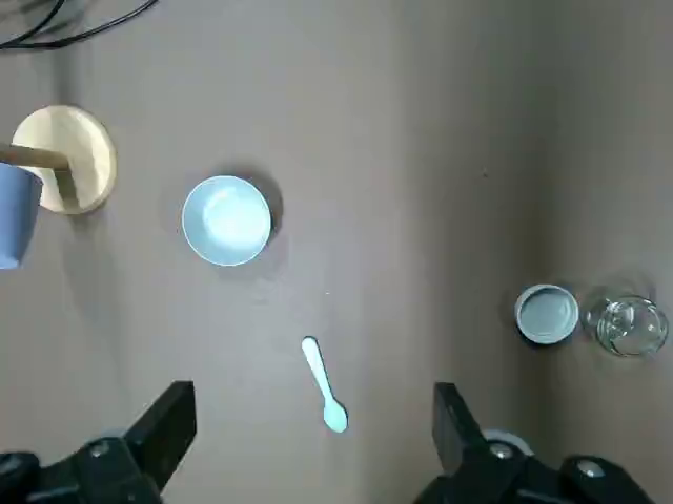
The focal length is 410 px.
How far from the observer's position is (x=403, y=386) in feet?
2.005

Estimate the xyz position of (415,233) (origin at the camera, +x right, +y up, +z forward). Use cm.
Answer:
(11.0, 3.4, 57.8)

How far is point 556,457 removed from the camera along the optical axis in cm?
61.4

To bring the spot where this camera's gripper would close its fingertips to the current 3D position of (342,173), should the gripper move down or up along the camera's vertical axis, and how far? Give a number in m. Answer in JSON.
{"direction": "up", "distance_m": 0.168}

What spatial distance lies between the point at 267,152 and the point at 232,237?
131 millimetres

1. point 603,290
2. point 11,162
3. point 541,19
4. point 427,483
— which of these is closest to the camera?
point 11,162

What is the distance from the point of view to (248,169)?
577mm

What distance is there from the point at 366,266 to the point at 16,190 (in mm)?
431

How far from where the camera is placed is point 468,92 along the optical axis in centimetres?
54.8

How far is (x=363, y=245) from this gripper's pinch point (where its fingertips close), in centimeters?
43.6

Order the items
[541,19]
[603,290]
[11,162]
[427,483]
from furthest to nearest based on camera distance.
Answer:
1. [427,483]
2. [603,290]
3. [541,19]
4. [11,162]

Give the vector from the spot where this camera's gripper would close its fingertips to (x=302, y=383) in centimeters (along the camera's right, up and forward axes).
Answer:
(-4.6, -14.1, 46.2)

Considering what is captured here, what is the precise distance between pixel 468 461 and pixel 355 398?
548 millimetres

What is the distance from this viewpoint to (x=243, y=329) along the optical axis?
61.0 cm

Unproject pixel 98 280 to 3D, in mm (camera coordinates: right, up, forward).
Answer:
(-362, -35, 611)

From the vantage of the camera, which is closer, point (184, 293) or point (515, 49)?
point (515, 49)

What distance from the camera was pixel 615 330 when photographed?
0.558 meters

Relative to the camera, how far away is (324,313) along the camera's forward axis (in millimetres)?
601

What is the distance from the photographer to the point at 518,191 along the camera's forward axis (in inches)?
22.19

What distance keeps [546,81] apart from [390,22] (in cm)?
22.2

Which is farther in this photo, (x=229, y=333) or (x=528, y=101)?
(x=229, y=333)

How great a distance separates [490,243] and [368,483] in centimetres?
41.6

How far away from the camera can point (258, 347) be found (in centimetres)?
61.3

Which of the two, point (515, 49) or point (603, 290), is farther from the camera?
point (603, 290)

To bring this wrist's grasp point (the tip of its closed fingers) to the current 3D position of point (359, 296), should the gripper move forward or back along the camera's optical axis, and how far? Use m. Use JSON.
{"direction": "forward", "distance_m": 0.439}

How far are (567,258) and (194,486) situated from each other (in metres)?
0.672

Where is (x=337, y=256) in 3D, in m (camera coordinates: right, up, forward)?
(-0.002, 0.002, 0.589)
